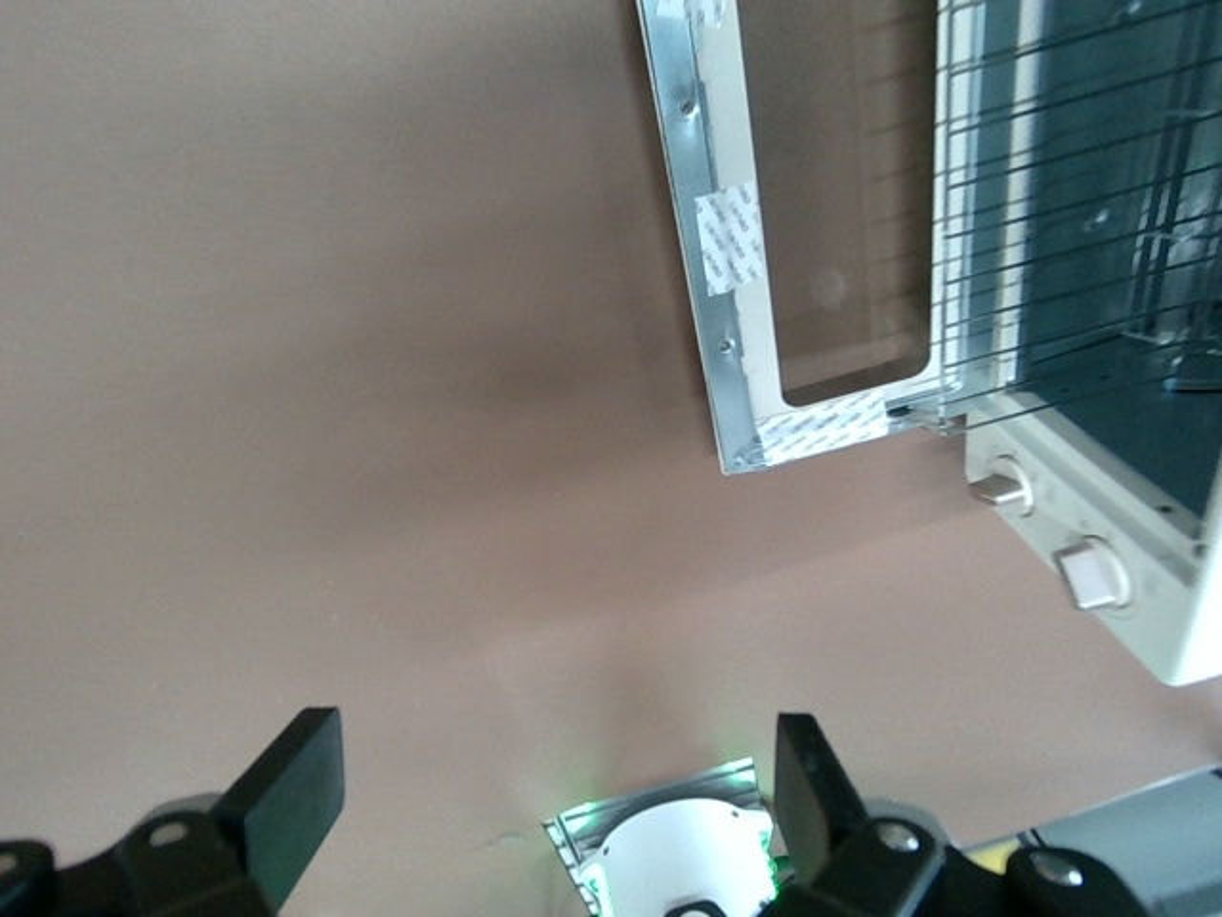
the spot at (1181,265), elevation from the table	46 millimeters.
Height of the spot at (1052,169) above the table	42 millimeters.
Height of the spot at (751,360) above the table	33 millimeters.
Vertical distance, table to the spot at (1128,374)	65 millimeters.
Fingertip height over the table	280 millimeters.
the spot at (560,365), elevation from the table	0 millimeters.
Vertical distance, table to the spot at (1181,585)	196 millimeters.
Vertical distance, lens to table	381 millimeters.
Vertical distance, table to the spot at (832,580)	0 millimeters.
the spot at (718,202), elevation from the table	37 millimeters.
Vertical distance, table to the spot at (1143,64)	40 millimeters.
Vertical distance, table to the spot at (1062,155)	42 millimeters.
